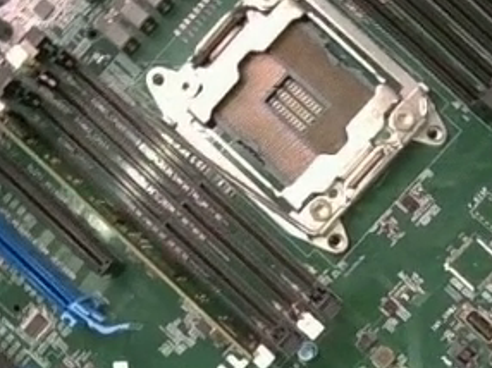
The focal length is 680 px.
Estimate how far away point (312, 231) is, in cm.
26.1
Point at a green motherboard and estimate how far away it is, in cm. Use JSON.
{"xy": [468, 281], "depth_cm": 26.4}
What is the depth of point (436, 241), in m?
0.264
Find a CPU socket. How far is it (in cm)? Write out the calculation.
Position in the image: (291, 100)
Endpoints: (212, 30), (375, 177)
Span in the image = √((375 − 212)² + (177 − 30)²) = 219 px
Actual span ≈ 8.5 cm
Depth = focal length × actual span ÷ span in the image = 680 × 8.5 ÷ 219 = 26.4 cm
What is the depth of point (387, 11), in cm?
25.7
